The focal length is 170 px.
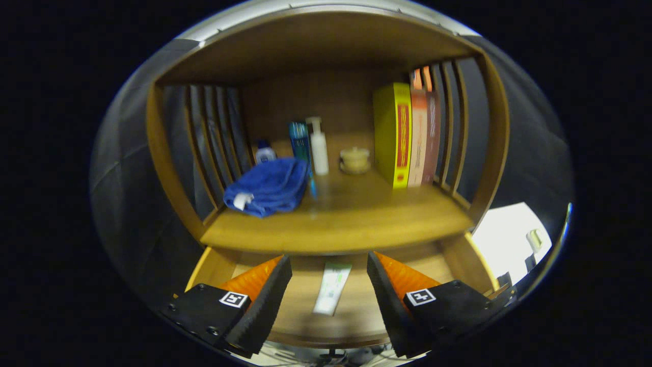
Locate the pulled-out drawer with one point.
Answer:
(356, 316)

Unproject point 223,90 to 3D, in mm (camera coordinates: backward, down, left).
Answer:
(-315, -323, 304)

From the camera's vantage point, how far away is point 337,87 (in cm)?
39.5

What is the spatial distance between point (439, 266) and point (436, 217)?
0.432 ft

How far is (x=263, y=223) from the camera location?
30.4 cm

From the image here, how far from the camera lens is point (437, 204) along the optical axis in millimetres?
303

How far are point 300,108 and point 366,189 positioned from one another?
0.326m

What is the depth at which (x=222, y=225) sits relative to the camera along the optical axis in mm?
302

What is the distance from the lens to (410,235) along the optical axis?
0.242 m

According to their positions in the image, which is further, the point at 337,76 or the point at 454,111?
the point at 337,76

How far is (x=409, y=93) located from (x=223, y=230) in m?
0.509

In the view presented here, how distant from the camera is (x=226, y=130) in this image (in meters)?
0.366

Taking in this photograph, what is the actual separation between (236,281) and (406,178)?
40.0 centimetres

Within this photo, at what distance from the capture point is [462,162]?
10.31 inches

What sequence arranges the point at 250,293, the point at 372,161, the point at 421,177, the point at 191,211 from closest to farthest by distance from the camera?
the point at 250,293 → the point at 191,211 → the point at 421,177 → the point at 372,161

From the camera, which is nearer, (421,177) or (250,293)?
(250,293)

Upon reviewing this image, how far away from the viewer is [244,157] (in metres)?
0.471

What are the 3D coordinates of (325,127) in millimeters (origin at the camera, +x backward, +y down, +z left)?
(-464, -213, 14)
